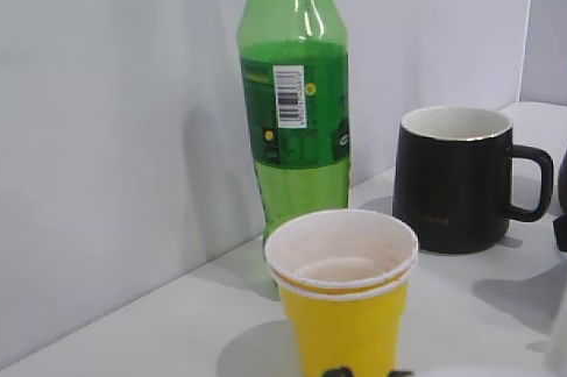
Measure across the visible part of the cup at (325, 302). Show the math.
Physical size ≈ 5.7 cm
Opposite edges: (280, 293), (399, 318)
Size in pixels = √((399 − 280)² + (318 − 293)²) = 122 px
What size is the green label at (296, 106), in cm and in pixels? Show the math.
Physical size ≈ 5.8 cm
Opposite edges: (293, 59), (301, 167)
Size in pixels = √((301 − 293)² + (167 − 59)²) = 108 px
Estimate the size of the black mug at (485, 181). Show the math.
Physical size ≈ 10.9 cm
Opposite edges: (396, 176), (552, 186)
Size in pixels = √((552 − 396)² + (186 − 176)²) = 156 px
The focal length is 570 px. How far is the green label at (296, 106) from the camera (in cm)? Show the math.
Distance = focal length × physical size / size in pixels = 570 × 5.8 / 108 = 30.6 cm
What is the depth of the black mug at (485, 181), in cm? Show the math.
Distance = focal length × physical size / size in pixels = 570 × 10.9 / 156 = 39.8 cm
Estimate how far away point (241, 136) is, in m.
0.411
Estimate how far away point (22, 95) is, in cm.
29.5
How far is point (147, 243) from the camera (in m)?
0.376
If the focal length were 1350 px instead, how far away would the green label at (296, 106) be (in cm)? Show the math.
Distance = focal length × physical size / size in pixels = 1350 × 5.8 / 108 = 72.5 cm
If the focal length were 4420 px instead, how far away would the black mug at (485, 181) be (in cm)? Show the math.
Distance = focal length × physical size / size in pixels = 4420 × 10.9 / 156 = 308.8 cm
